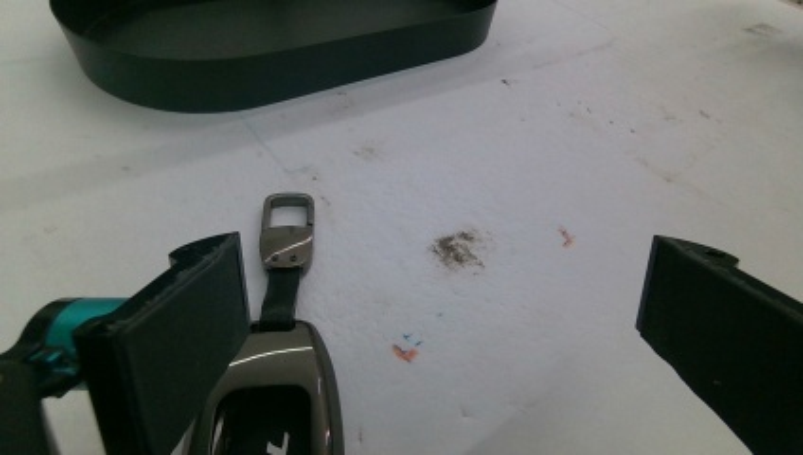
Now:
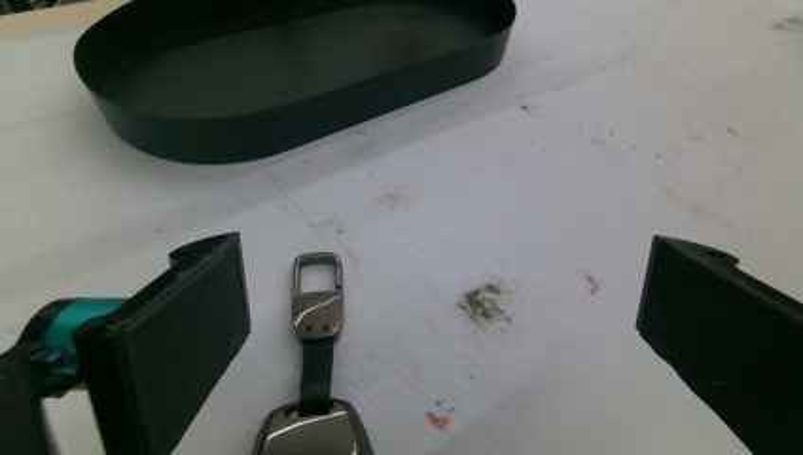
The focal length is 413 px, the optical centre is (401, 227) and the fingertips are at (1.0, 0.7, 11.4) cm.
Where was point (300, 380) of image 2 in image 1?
[262, 301]
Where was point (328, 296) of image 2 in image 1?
[300, 237]
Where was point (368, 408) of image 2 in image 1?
[333, 339]
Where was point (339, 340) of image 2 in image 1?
[307, 275]
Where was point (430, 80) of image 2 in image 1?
[414, 49]
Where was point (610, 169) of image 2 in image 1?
[587, 139]
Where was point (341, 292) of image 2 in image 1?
[312, 231]
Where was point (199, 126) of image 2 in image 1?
[177, 68]
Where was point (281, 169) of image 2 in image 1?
[258, 121]
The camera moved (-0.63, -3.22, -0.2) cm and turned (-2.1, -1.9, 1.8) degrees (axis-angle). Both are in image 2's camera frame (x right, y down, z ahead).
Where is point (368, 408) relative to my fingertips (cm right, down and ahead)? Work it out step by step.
Match in image 1: (333, 339)
Lens distortion: small
With the camera's turn undone = (333, 339) rotated by (2.1, 1.9, -1.8) degrees = (351, 324)
Shift in y = 324 - 408 = -84 px
Pixels from centre = 324 - 227 = 97 px
Depth = (focal length * move down - pixels from centre * move ahead) / shift = (413 * (-3.22) - 97 * (-0.2)) / (-84) = (-1329.86 - (-19.4)) / (-84) = -1310.46 / (-84) = 15.6 cm
Right of the camera = (x - centre x) * depth / focal length = (368 - 401) * 15.6 / 413 = -1.2 cm
Down from the camera = (y - centre y) * depth / focal length = (408 - 227) * 15.6 / 413 = 6.8 cm
Offset = (right, down, depth) - fingertips = (-1.2, 6.8, 15.6) - (1.0, 0.7, 11.4) = (-2.2, 6.1, 4.2) cm
Would closing now pinch that exact spot? no
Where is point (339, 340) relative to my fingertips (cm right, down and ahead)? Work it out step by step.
Match in image 1: (307, 275)
Lens distortion: small
With the camera's turn undone = (307, 275) rotated by (2.1, 1.9, -1.8) degrees = (323, 262)
Shift in y = 262 - 340 = -78 px
Pixels from centre = 262 - 227 = 35 px
Depth = (focal length * move down - pixels from centre * move ahead) / shift = (413 * (-3.22) - 35 * (-0.2)) / (-78) = (-1329.86 - (-7)) / (-78) = -1322.86 / (-78) = 17.0 cm
Right of the camera = (x - centre x) * depth / focal length = (339 - 401) * 17.0 / 413 = -2.6 cm
Down from the camera = (y - centre y) * depth / focal length = (340 - 227) * 17.0 / 413 = 4.7 cm
Offset = (right, down, depth) - fingertips = (-2.6, 4.7, 17.0) - (1.0, 0.7, 11.4) = (-3.6, 4.0, 5.6) cm
Would closing now pinch that exact spot? no
